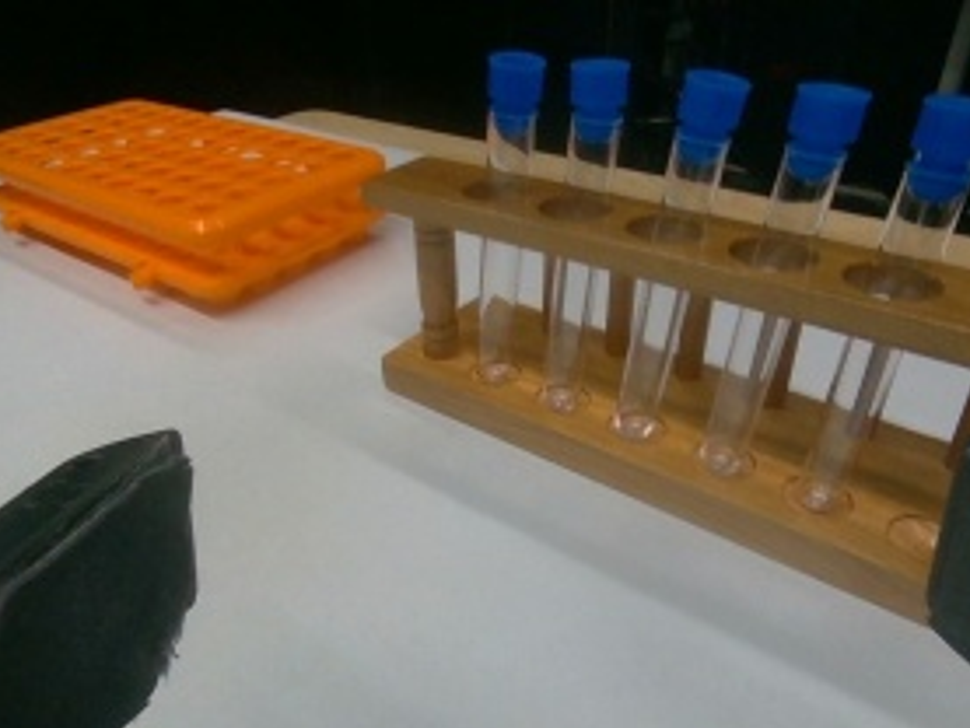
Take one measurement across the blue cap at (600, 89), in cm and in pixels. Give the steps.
Physical span ≈ 2.1 cm
Endpoints: (600, 61), (600, 141)
Span in the image = 141 − 61 = 80 px
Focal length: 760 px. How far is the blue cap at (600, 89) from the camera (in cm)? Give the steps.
Depth = focal length × physical span ÷ span in the image = 760 × 2.1 ÷ 80 = 19.9 cm
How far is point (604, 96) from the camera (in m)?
0.207
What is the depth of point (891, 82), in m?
1.913
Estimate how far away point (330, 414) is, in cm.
29.6
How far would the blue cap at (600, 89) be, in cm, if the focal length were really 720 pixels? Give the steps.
Depth = focal length × physical span ÷ span in the image = 720 × 2.1 ÷ 80 = 18.9 cm
